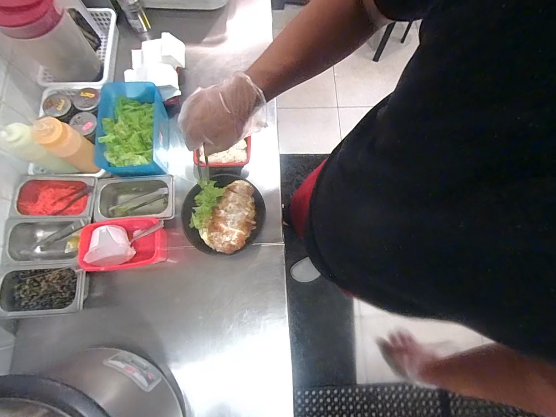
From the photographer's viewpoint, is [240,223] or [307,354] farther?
[307,354]

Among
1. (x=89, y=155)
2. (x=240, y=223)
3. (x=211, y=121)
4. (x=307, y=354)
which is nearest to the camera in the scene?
(x=211, y=121)

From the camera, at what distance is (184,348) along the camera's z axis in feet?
1.934

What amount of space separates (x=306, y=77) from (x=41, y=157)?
58.2 cm

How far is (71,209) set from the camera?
651 mm

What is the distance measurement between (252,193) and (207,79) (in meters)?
0.412

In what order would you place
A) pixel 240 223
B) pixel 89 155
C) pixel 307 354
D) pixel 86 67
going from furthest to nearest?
1. pixel 307 354
2. pixel 86 67
3. pixel 89 155
4. pixel 240 223

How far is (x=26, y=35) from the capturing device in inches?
22.60

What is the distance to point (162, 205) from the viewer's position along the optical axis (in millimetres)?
658

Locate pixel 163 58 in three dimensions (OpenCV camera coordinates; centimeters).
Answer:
(-29.3, -38.2, 69.0)

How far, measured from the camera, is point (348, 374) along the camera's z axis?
136.1cm

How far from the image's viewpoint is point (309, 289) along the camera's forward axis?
1.447m

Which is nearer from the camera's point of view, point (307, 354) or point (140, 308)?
point (140, 308)

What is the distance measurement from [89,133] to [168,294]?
1.398 feet

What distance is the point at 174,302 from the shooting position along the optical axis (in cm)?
62.5

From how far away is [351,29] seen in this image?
0.402 m

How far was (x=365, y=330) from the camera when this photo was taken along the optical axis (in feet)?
4.809

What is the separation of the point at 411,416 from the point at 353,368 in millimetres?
359

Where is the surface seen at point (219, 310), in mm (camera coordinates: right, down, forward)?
(-133, 232, 616)

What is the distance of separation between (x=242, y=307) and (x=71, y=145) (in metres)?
0.501

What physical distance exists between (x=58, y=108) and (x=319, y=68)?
0.640 metres

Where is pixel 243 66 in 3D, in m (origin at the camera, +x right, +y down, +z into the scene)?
(-0.105, -0.435, 0.829)

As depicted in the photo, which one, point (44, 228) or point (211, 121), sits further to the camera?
point (44, 228)
